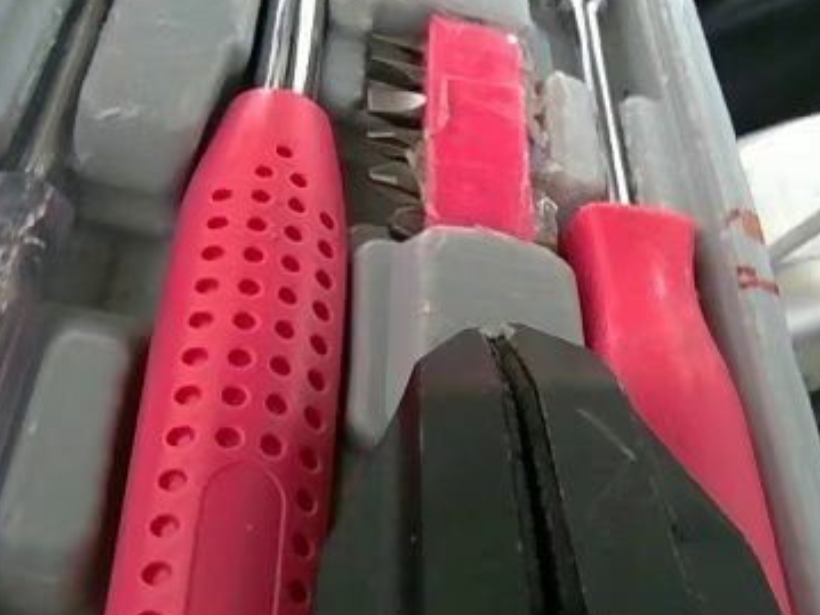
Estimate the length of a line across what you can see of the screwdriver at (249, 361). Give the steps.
Actual size ≈ 2.0 cm
Opposite edges: (151, 342), (339, 379)
Size in the image = √((339 − 151)² + (379 − 342)²) = 192 px
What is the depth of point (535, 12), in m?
0.161
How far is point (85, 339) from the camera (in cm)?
9.7
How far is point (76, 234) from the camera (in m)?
0.107
